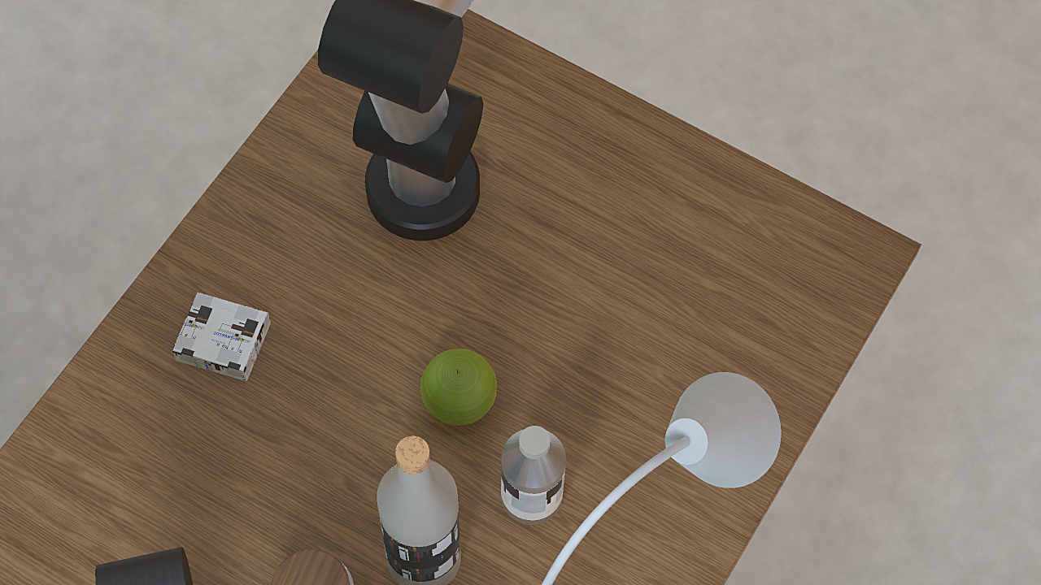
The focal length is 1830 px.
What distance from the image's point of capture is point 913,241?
205.8 centimetres

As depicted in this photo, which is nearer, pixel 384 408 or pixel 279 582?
pixel 279 582

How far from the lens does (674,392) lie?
197.3cm

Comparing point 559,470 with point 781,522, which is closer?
point 559,470

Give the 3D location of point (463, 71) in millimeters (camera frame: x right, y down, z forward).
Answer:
(-67, -260, 2150)

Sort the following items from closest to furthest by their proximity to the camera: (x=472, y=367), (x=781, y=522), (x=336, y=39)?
1. (x=336, y=39)
2. (x=472, y=367)
3. (x=781, y=522)

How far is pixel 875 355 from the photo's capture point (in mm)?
2916

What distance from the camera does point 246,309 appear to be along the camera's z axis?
1979mm

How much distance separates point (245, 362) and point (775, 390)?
22.41 inches

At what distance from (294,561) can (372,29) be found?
0.52 m

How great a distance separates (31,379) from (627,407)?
4.171 ft

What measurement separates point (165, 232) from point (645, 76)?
2.797 feet

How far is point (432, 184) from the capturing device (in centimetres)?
199.1

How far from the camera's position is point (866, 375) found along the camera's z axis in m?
2.90

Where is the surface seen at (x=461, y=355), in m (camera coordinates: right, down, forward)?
(-0.062, 0.066, 1.913)

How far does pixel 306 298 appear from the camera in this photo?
201.6 cm

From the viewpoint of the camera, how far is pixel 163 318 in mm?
2003
